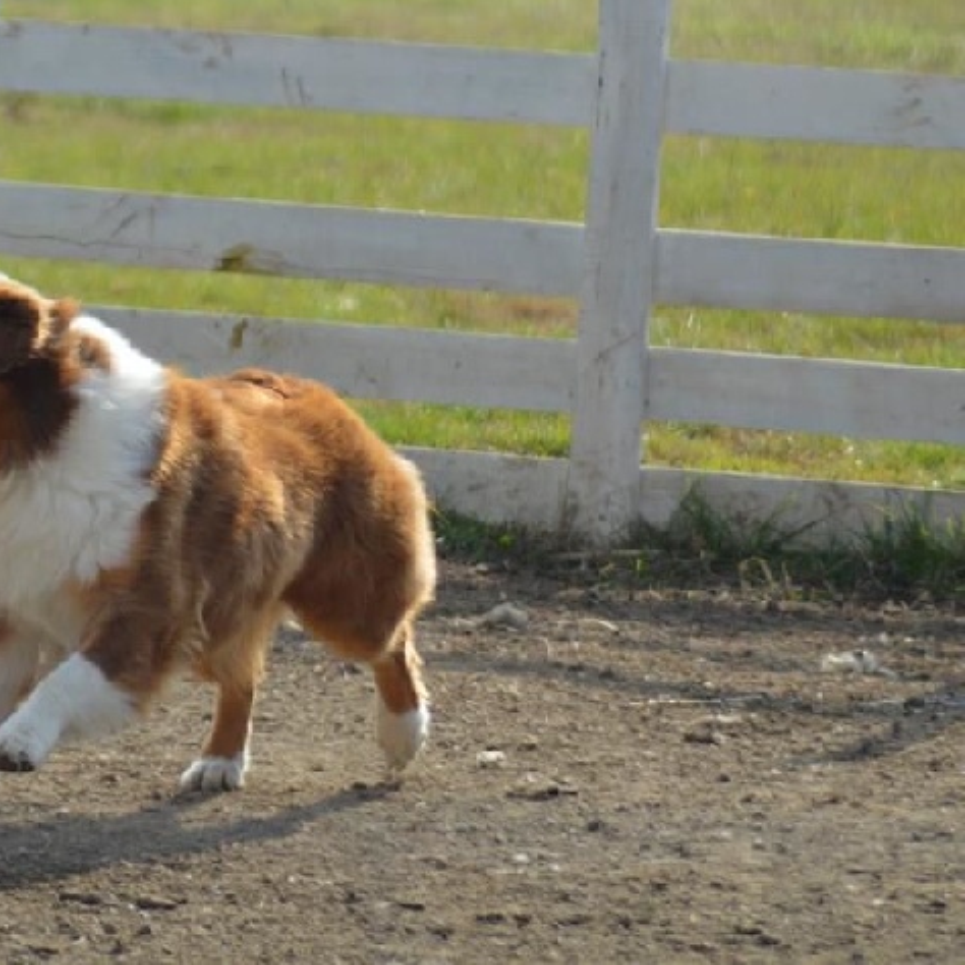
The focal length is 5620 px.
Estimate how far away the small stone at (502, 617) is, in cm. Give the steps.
Edge pixels: (475, 620), (530, 621)
Real size ≈ 14.4 cm
Size in pixels = √((530 - 475)² + (621 - 620)²) = 55 px
Distance from the camera = focal length × real size / size in pixels = 5620 × 14.4 / 55 = 1471.4 cm
